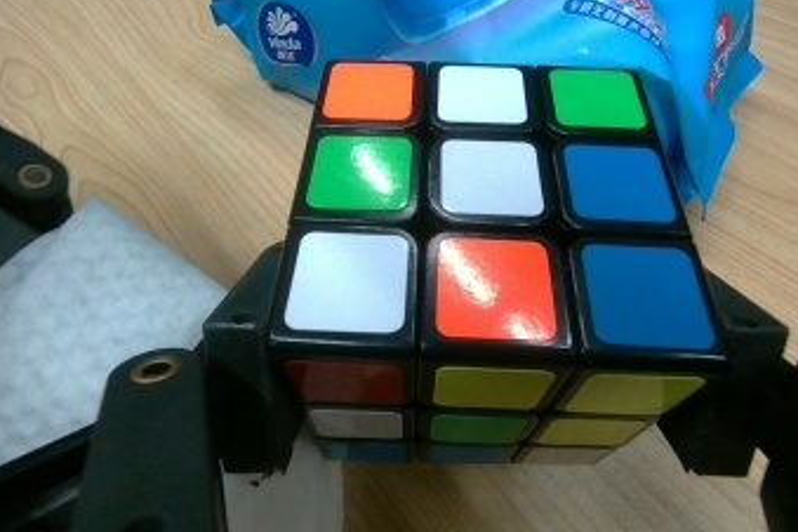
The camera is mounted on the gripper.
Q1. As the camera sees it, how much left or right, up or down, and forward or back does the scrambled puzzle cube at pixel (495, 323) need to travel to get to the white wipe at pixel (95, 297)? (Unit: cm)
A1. Left: 6 centimeters, up: 0 centimeters and forward: 2 centimeters.

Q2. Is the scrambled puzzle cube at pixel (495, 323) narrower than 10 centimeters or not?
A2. Yes.

